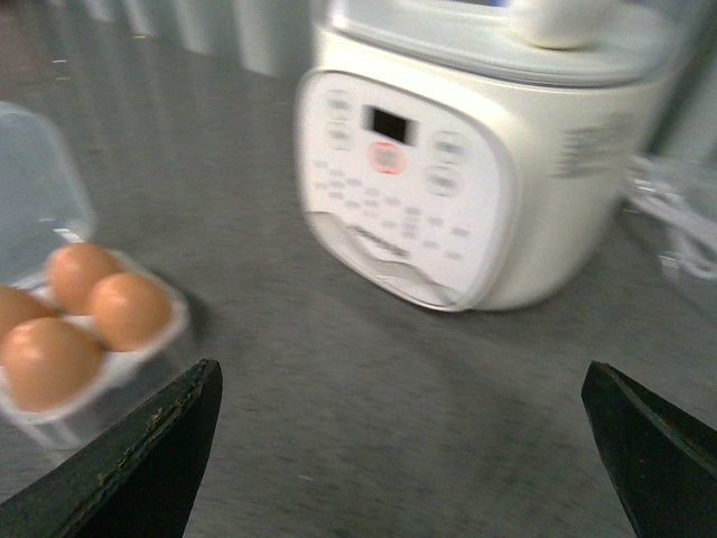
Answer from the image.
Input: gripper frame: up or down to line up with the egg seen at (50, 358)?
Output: Down
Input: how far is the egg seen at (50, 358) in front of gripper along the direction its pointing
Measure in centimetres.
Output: 9 cm
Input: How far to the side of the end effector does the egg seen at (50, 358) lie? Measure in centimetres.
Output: Left: 16 cm
